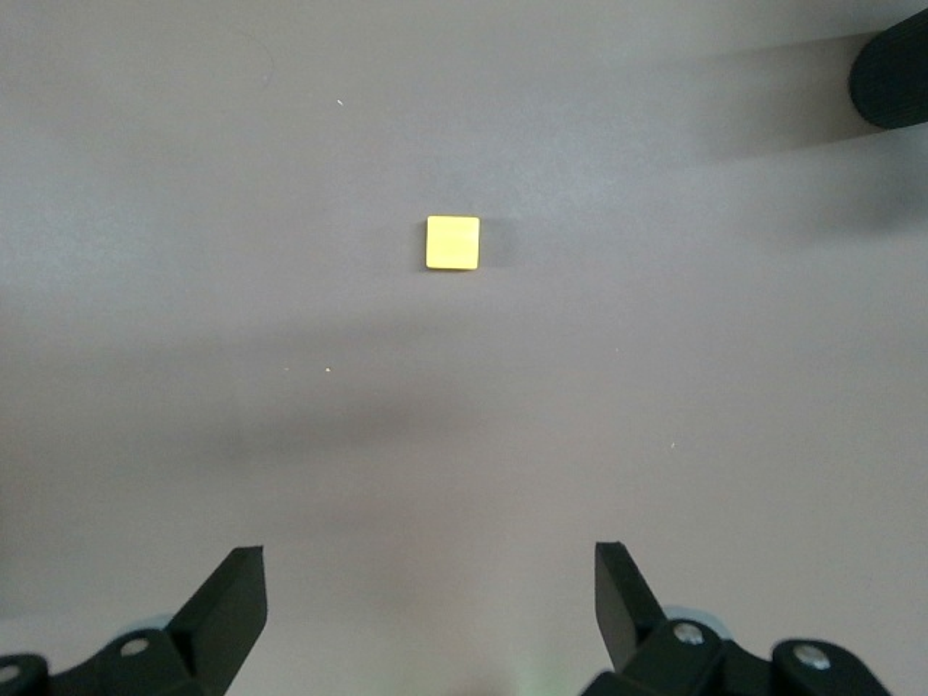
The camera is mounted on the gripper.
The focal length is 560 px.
gripper opening for the yellow block (centimeters) = 4.9
